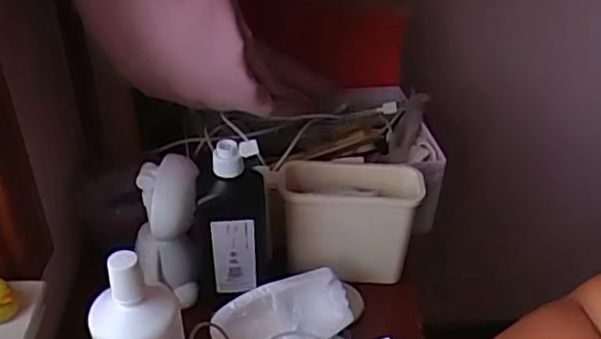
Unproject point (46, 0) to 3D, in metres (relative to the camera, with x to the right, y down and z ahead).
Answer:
(-0.233, -0.154, 0.621)

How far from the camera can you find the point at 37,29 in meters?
0.65

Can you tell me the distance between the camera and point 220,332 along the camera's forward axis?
0.62 m

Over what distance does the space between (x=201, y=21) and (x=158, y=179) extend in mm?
167

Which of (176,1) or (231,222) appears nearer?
(176,1)

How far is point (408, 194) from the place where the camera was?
27.16 inches

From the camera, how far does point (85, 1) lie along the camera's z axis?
582 millimetres

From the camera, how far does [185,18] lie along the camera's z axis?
54.5 cm

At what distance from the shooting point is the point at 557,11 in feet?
3.46

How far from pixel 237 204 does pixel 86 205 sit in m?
0.19

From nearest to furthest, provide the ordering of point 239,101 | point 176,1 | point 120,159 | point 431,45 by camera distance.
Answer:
point 176,1 → point 239,101 → point 120,159 → point 431,45

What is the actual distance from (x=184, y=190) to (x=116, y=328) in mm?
192

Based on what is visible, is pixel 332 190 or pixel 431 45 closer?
pixel 332 190

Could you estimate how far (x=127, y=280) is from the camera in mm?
474

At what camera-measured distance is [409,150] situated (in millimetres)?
802

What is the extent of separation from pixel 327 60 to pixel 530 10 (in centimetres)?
34.4

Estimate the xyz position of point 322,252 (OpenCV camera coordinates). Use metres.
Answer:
(0.026, 0.095, 0.717)

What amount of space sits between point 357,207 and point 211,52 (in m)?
0.21

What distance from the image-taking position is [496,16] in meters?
0.96

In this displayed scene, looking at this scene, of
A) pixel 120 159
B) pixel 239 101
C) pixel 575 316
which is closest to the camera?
pixel 575 316

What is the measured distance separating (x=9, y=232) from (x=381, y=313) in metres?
0.58

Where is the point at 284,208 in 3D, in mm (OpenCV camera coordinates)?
(-17, 46, 739)

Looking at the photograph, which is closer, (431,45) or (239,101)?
(239,101)
